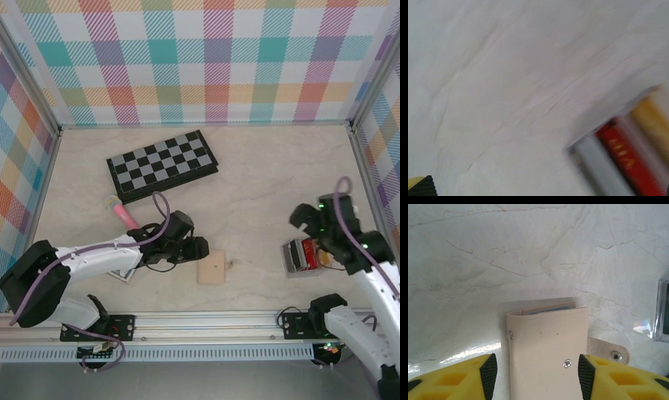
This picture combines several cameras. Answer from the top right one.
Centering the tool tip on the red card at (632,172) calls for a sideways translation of 69 mm to the right.
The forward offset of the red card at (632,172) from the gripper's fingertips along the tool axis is 86 mm.
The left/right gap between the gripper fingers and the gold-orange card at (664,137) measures 95 mm to the right.
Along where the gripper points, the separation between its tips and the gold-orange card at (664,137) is 97 mm.
